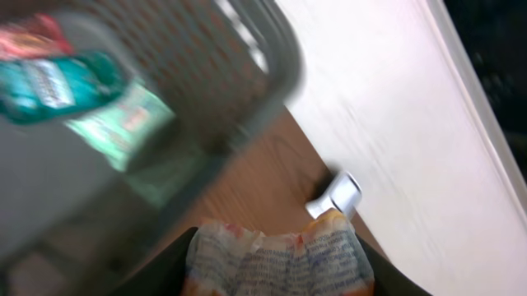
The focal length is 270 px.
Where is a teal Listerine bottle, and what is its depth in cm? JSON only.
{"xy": [55, 86], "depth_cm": 32.1}
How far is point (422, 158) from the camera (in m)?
0.58
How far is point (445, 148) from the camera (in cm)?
54.6
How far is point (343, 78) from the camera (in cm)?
57.0
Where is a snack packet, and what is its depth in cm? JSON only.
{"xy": [311, 262], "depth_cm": 7.3}
